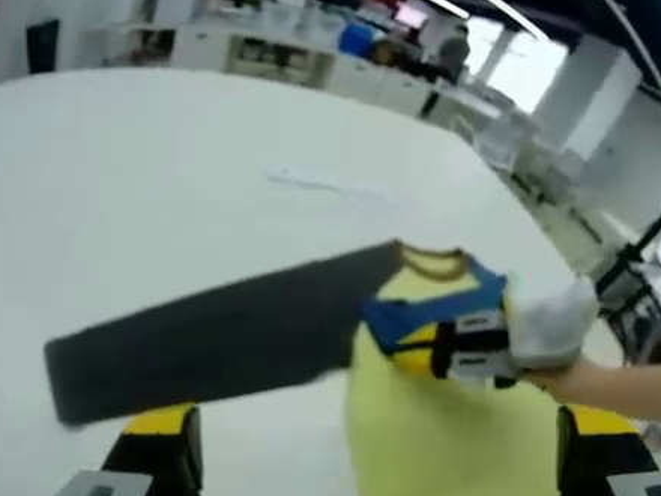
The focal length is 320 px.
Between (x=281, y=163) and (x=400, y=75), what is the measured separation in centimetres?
203.6

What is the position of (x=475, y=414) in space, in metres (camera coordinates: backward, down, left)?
(-0.288, 0.181, -0.154)

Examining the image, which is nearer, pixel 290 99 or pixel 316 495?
pixel 316 495

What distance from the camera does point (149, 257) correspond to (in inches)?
12.64

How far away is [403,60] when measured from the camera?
220.2 cm

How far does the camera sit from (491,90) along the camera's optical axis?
12.014 feet

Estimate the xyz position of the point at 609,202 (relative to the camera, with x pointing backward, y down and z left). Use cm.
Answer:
(-336.9, -80.7, -406.4)

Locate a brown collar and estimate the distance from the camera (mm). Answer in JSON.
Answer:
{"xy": [431, 263], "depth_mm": 464}

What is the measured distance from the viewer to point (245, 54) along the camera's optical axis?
3873 millimetres

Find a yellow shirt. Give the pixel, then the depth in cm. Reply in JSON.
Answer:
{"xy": [446, 448], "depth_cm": 25.1}

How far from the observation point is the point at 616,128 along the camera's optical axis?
3.167 metres

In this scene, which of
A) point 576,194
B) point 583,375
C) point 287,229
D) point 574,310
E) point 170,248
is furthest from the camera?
point 576,194

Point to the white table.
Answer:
(108, 179)

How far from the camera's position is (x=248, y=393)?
251 mm

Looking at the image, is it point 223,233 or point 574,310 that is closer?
point 574,310

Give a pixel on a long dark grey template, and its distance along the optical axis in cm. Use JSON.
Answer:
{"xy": [208, 337], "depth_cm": 27.8}

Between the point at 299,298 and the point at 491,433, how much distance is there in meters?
0.263

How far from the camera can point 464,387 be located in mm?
313

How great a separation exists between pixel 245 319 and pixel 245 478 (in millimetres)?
154

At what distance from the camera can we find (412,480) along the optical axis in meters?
0.221

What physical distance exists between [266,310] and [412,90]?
2.387m

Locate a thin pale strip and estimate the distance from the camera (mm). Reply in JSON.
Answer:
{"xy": [326, 187], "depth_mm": 533}
